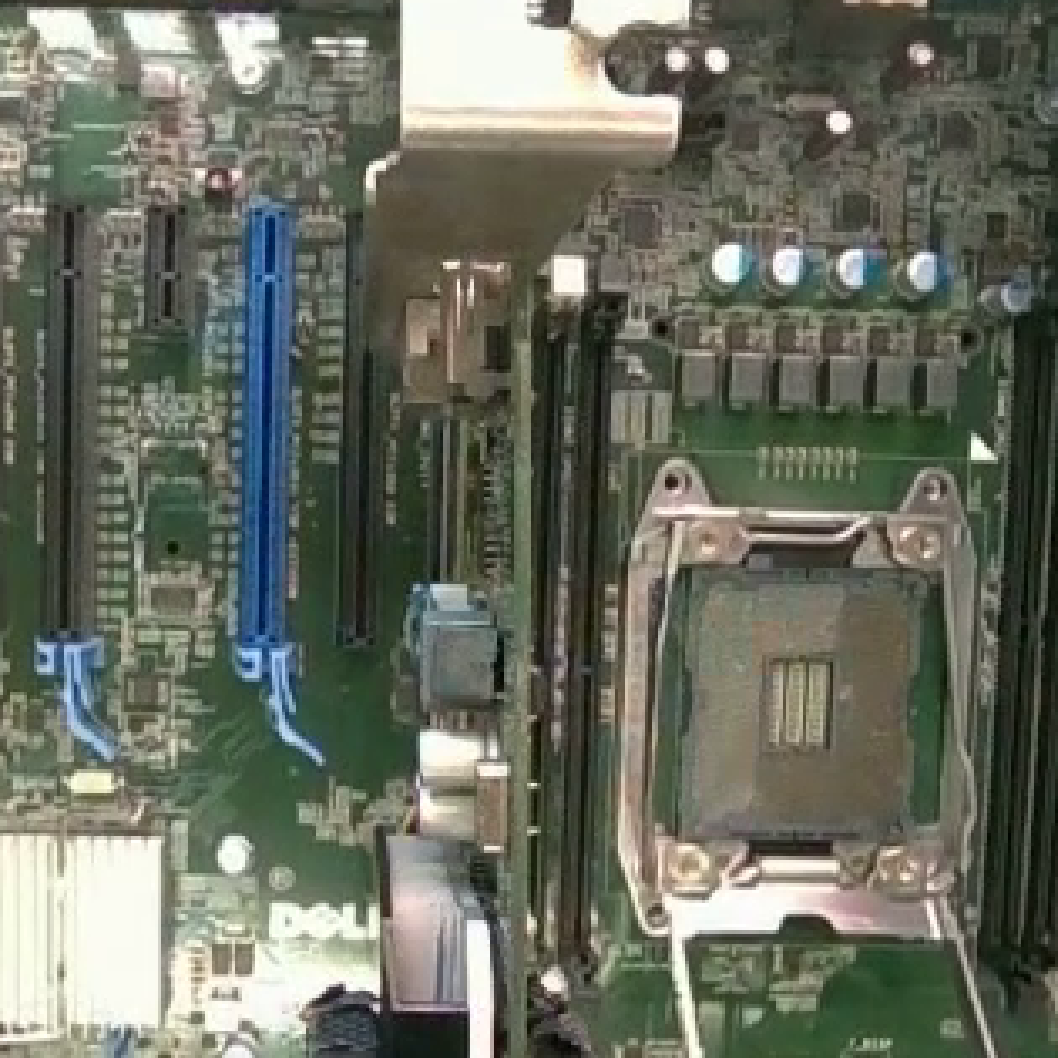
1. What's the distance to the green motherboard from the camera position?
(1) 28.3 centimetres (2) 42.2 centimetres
(1) 28.3 centimetres
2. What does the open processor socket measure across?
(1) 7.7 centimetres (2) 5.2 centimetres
(1) 7.7 centimetres
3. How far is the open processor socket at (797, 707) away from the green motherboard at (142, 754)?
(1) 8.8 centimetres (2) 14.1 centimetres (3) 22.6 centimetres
(2) 14.1 centimetres
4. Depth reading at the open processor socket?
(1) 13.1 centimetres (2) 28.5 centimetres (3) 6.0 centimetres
(2) 28.5 centimetres
